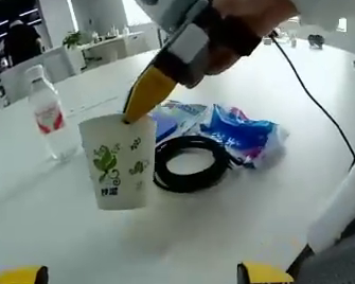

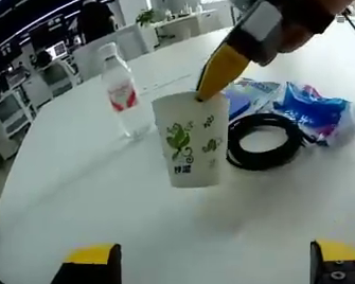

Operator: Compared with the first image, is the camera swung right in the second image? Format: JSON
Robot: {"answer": "no"}
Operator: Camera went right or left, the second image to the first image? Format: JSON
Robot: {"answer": "right"}
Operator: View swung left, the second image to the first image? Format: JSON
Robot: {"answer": "no"}
